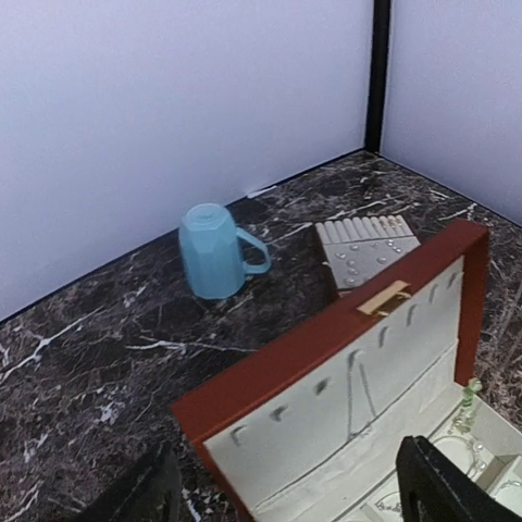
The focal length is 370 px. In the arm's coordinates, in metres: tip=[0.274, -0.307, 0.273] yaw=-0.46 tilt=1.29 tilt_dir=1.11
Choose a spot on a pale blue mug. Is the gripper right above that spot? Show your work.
Pale blue mug: at (212, 253)
Going straight down, the gripper lands: below the picture
Gap right in the picture: about -0.088 m
Gap up in the picture: about 0.312 m
Picture right, in the arm's axes = (cos(yaw), sin(yaw)) = (cos(-0.46), sin(-0.46)) = (0.896, -0.444)
Picture up, in the arm's axes = (-sin(yaw), cos(yaw)) = (0.444, 0.896)
Move = gap right * picture right + gap up * picture up = -0.088 * (0.896, -0.444) + 0.312 * (0.444, 0.896) = (0.060, 0.319) m
Goal = tip + move = (0.274, -0.307) + (0.060, 0.319) = (0.334, 0.012) m
Length of the move = sqrt(0.060^2 + 0.319^2) = 0.325 m
Lined up (within 0.02 m)? 0.325 >= 0.02, so no
